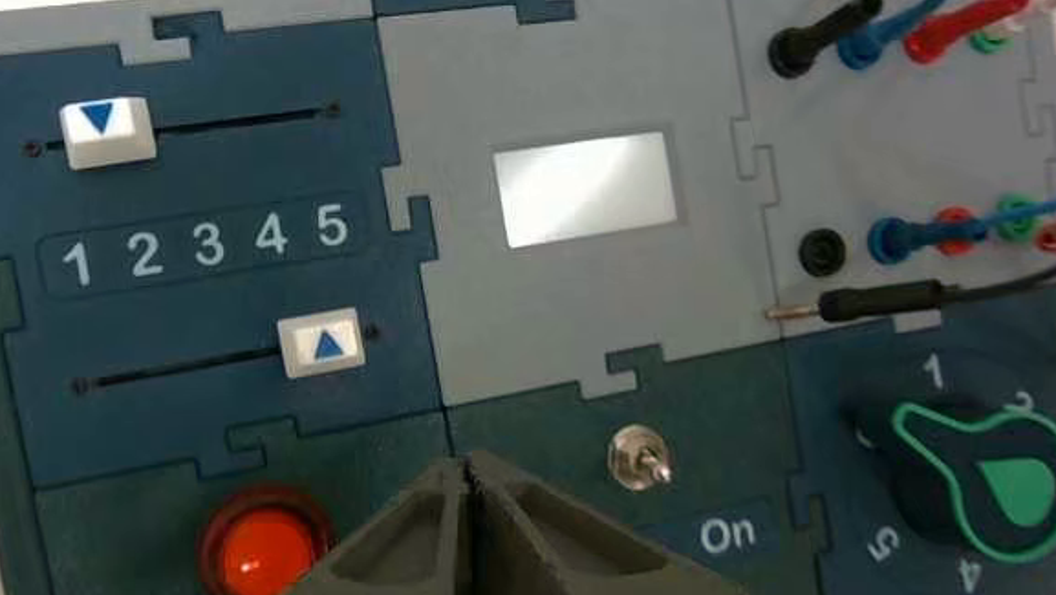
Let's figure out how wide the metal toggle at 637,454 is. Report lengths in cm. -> Close to 1.7 cm.
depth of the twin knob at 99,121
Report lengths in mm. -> Looks like 168 mm.
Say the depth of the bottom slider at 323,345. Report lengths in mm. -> 179 mm from the camera.
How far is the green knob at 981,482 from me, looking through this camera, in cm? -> It's about 20.9 cm away.
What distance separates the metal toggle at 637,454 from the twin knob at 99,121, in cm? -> roughly 15.3 cm
